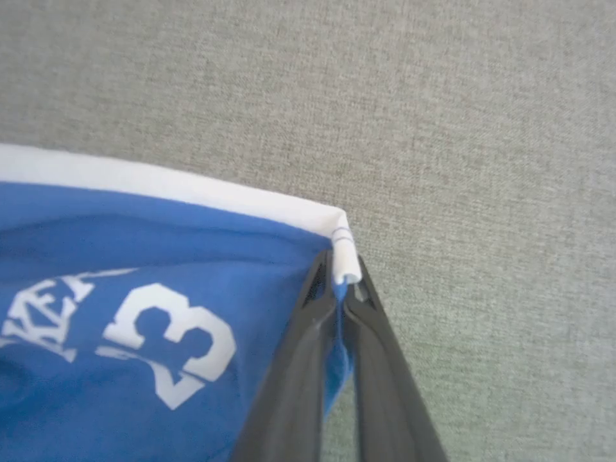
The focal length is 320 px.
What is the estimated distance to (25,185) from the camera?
0.104 meters

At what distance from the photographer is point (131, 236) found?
0.339 feet

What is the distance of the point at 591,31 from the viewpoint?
0.113 meters

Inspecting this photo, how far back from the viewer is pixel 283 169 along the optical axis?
10.4 cm

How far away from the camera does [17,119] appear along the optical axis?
0.351ft

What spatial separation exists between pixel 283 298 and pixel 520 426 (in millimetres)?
86

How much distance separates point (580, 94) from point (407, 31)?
0.068m

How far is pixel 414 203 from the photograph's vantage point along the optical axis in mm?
103

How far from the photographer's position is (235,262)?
99 mm

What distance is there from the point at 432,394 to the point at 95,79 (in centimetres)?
15.1

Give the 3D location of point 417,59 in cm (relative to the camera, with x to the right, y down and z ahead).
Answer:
(3.9, -6.1, 11.0)

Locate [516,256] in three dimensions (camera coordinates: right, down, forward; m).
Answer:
(0.069, 0.009, 0.101)

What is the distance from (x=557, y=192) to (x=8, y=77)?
19.3 centimetres

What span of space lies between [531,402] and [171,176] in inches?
5.39

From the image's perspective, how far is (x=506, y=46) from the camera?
0.365ft

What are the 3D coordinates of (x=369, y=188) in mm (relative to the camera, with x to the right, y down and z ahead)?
(20, -14, 104)

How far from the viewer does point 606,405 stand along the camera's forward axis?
9.6 cm

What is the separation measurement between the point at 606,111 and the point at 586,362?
91 millimetres
